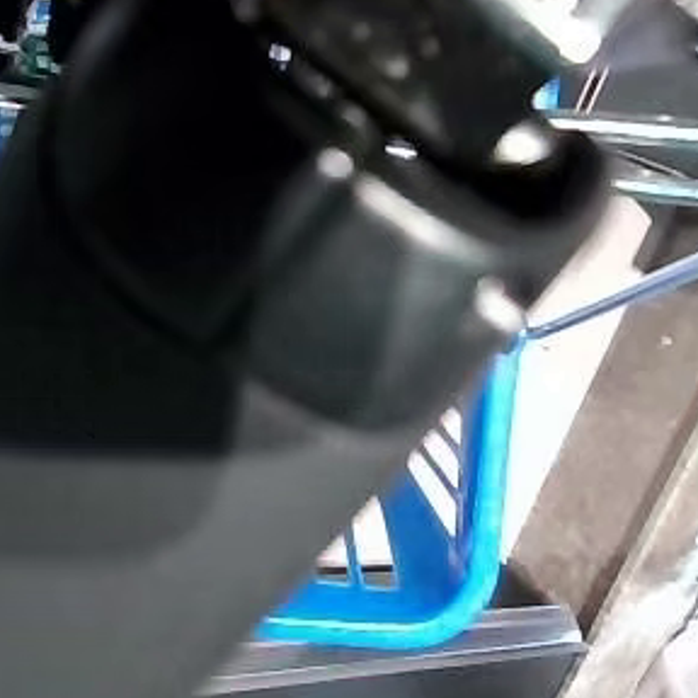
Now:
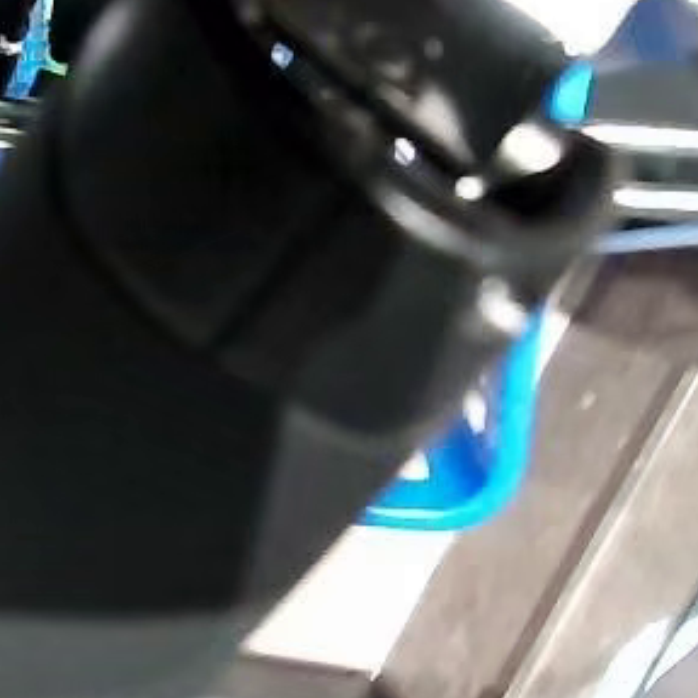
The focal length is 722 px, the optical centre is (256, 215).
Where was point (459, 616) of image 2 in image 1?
[571, 516]
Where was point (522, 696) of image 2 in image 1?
[633, 575]
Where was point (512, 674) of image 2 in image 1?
[623, 558]
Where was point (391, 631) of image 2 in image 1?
[515, 530]
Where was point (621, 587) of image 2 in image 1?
out of view
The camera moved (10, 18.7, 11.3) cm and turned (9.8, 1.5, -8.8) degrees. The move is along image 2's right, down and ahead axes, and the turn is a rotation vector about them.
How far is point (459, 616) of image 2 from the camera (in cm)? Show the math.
In image 1: (571, 516)
Lens distortion: small
Without the rotation = (571, 516) rotated by (-9.8, -1.5, 8.8) degrees = (515, 718)
Parallax in y = 718 − 616 = 102 px
Pixels from centre = 718 − 215 = 503 px
Depth = (focal length × move down − pixels from centre × move ahead) / parallax = (722 × 18.7 − 503 × 11.3) / 102 = (13501.4 − 5683.9) / 102 = 7817.5 / 102 = 76.6 cm
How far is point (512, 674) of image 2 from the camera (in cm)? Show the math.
In image 1: (623, 558)
Lens distortion: small
Without the rotation = (623, 558) rotated by (-9.8, -1.5, 8.8) degrees = (567, 777)
Parallax in y = 777 − 674 = 103 px
Pixels from centre = 777 − 215 = 562 px
Depth = (focal length × move down − pixels from centre × move ahead) / parallax = (722 × 18.7 − 562 × 11.3) / 103 = (13501.4 − 6350.6) / 103 = 7150.8 / 103 = 69.4 cm
